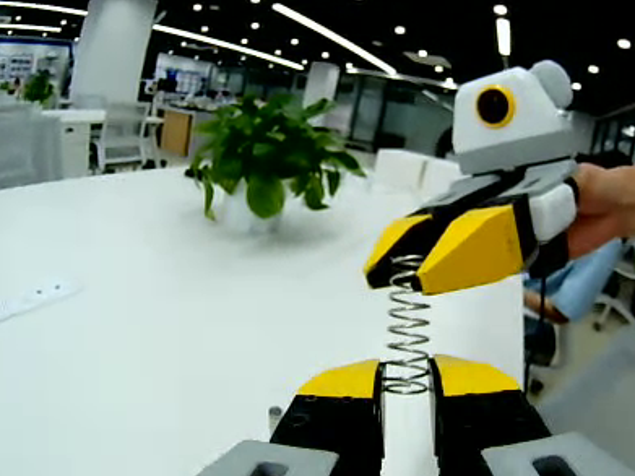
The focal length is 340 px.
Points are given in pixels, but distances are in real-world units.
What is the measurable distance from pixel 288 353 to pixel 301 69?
5.987 meters

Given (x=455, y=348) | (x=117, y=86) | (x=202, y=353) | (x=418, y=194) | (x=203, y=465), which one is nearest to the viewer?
(x=203, y=465)

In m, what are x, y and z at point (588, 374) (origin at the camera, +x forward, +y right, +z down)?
(0.258, 0.270, 0.157)

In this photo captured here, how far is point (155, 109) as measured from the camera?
480.3 cm

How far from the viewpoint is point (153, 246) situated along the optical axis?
60.9cm

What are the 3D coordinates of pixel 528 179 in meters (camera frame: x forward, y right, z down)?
(0.156, 0.111, -0.030)

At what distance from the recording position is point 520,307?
1.839 ft

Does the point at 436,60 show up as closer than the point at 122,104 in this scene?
No

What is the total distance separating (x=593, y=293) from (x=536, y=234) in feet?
3.002

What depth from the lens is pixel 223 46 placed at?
5.485 meters

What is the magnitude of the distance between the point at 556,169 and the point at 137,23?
6.206 meters

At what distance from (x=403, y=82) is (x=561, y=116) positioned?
219.63 inches

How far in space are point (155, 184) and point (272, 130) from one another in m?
0.538

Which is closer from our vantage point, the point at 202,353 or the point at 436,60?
the point at 202,353

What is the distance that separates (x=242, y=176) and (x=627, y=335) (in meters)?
0.666

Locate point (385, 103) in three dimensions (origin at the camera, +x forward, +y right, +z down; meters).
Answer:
(5.151, 1.044, -2.165)

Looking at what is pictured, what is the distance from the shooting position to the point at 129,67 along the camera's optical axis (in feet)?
14.876

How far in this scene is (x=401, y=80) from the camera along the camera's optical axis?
198.21 inches

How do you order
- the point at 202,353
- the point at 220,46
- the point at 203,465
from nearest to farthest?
the point at 203,465 < the point at 202,353 < the point at 220,46

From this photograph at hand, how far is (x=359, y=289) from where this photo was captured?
1.921 feet

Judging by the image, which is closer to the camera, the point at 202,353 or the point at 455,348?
the point at 202,353

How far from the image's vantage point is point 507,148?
0.605 ft

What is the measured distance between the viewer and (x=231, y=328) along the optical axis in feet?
1.432
